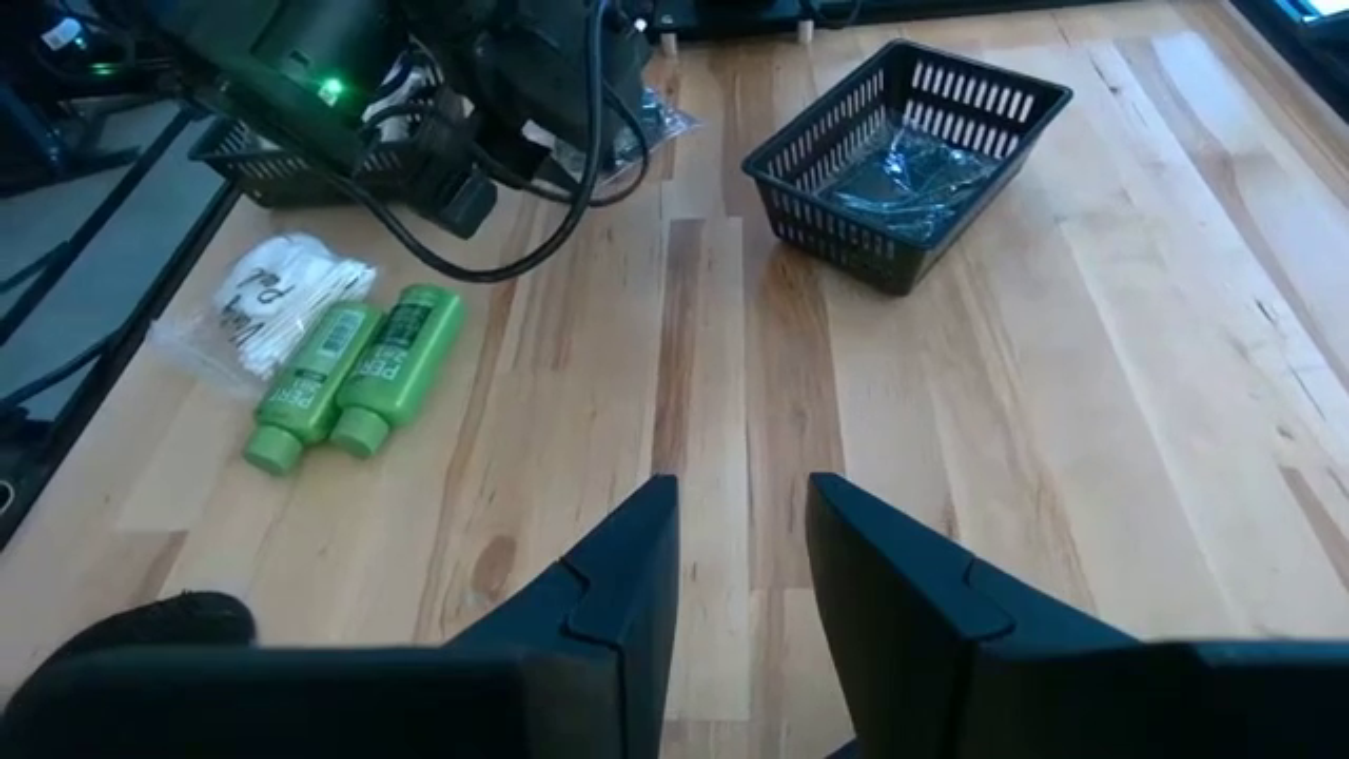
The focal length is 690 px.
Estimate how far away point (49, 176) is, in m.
2.197
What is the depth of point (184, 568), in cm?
30.9
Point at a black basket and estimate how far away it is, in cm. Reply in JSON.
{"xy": [981, 106], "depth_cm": 39.9}
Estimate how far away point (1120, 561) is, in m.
0.266
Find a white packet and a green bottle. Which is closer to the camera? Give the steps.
White packet: at (237, 338), depth ~ 37.5 cm
Green bottle: at (382, 393), depth ~ 33.0 cm
Compare the depths: 33.0 < 37.5
Closer: green bottle
